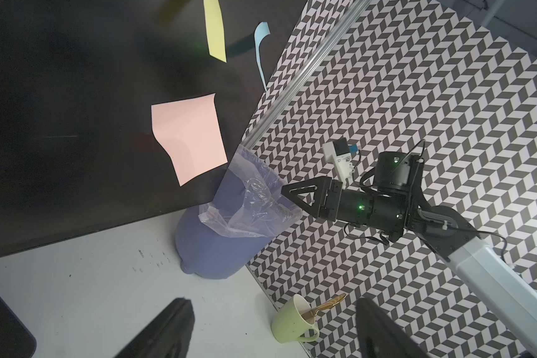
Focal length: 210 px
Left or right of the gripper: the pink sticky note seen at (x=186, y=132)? To grasp the pink sticky note seen at (x=186, y=132), the jaws have to slide left.
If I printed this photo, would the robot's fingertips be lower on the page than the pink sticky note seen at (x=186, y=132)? Yes.
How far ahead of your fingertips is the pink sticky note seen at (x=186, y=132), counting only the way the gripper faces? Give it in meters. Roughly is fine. The pink sticky note seen at (x=186, y=132) lies ahead of the gripper tips, along the gripper axis, by 0.15 meters.
